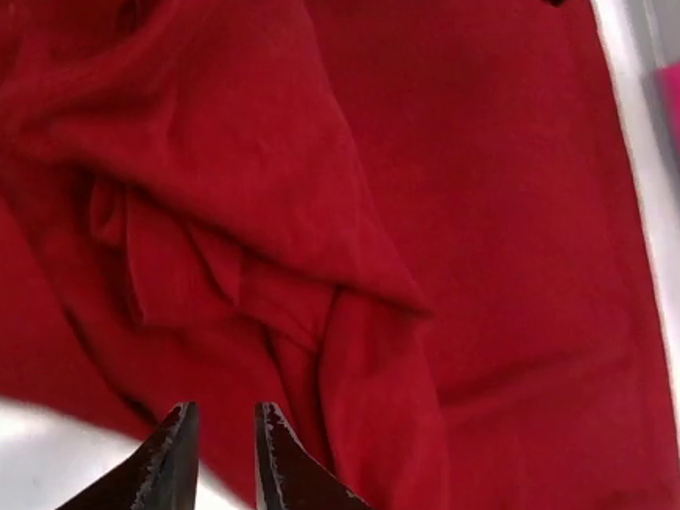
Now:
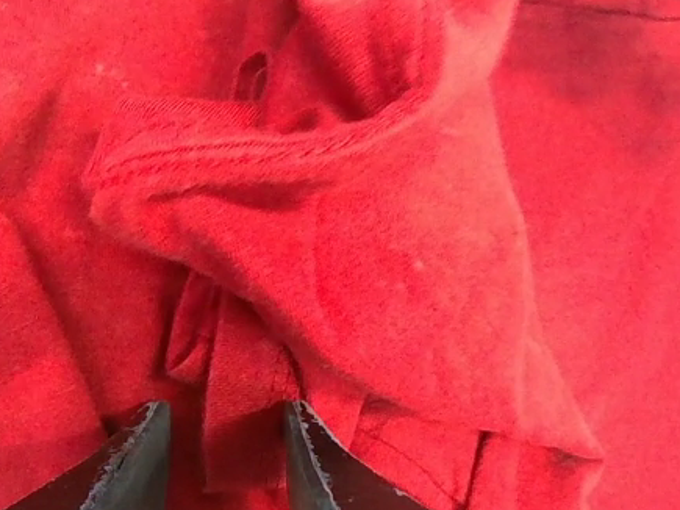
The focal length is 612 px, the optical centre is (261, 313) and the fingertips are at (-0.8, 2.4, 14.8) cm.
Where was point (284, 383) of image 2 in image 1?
[179, 249]
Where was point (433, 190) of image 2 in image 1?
[269, 94]
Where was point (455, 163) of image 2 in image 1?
[284, 75]
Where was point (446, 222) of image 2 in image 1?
[287, 121]
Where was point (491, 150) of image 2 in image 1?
[313, 66]
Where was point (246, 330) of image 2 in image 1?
[146, 207]
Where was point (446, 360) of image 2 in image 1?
[299, 227]
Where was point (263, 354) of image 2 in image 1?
[163, 226]
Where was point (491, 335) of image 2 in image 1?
[329, 206]
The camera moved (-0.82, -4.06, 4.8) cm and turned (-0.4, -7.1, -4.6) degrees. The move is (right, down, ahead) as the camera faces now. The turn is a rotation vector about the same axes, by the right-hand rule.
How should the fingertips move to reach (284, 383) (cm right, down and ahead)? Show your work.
Same point in image 1: (179, 249)
Lens distortion: small
Without the rotation = (179, 249) rotated by (0.4, 7.1, 4.6) degrees = (261, 242)
Shift in y = 242 - 383 = -141 px
Pixels from centre = 242 - 313 = -71 px
Depth = (focal length * move down - pixels from centre * move ahead) / shift = (612 * (-4.06) - (-71) * 4.8) / (-141) = (-2484.72 - (-340.8)) / (-141) = -2143.92 / (-141) = 15.2 cm
Right of the camera = (x - centre x) * depth / focal length = (284 - 261) * 15.2 / 612 = 0.6 cm
Down from the camera = (y - centre y) * depth / focal length = (383 - 313) * 15.2 / 612 = 1.7 cm
From the fingertips = (right, down, depth) - fingertips = (0.6, 1.7, 15.2) - (-0.8, 2.4, 14.8) = (1.4, -0.7, 0.4) cm
If I closed now, would that point be between the fingertips? maybe
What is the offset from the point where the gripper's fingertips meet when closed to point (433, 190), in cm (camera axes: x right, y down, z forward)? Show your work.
Same point in image 1: (269, 94)
Lens distortion: small
Without the rotation = (269, 94) rotated by (0.4, 7.1, 4.6) degrees = (363, 91)
Shift in y = 91 - 190 = -99 px
Pixels from centre = 91 - 313 = -222 px
Depth = (focal length * move down - pixels from centre * move ahead) / shift = (612 * (-4.06) - (-222) * 4.8) / (-99) = (-2484.72 - (-1065.6)) / (-99) = -1419.12 / (-99) = 14.3 cm
Right of the camera = (x - centre x) * depth / focal length = (433 - 261) * 14.3 / 612 = 4.0 cm
Down from the camera = (y - centre y) * depth / focal length = (190 - 313) * 14.3 / 612 = -2.9 cm
From the fingertips = (right, down, depth) - fingertips = (4.0, -2.9, 14.3) - (-0.8, 2.4, 14.8) = (4.8, -5.3, -0.5) cm
If I closed now, would that point be between the fingertips? no
